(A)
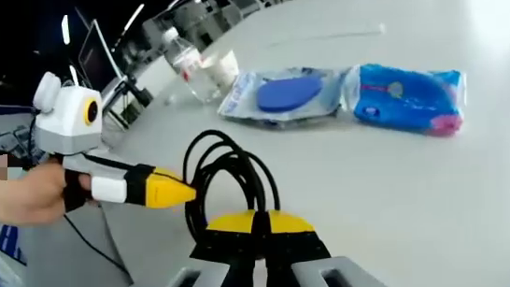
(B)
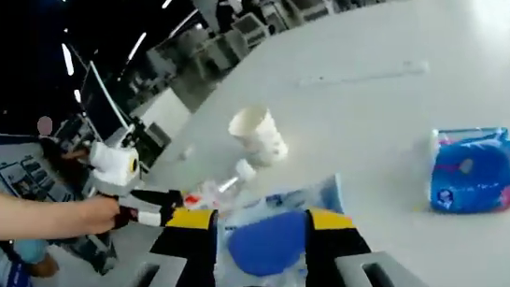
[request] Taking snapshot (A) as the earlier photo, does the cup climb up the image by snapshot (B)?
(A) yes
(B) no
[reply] (B)
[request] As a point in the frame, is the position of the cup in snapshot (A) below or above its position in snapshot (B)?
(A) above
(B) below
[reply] (A)
